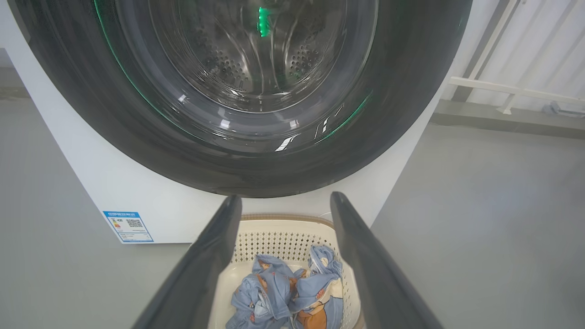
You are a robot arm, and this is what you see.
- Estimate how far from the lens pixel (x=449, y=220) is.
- From the lens, pixel (x=449, y=220) is about 68.2 cm away.
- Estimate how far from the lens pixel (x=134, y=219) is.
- From the lens, pixel (x=134, y=219) is about 43.8 cm away.
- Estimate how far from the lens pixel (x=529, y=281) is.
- From the lens, pixel (x=529, y=281) is about 53.8 cm away.
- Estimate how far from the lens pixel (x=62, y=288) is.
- From the lens, pixel (x=62, y=288) is about 41.7 cm away.
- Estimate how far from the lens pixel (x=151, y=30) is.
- From the lens, pixel (x=151, y=30) is about 26.8 cm away.
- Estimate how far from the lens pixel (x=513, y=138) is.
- From the lens, pixel (x=513, y=138) is about 123.4 cm away.
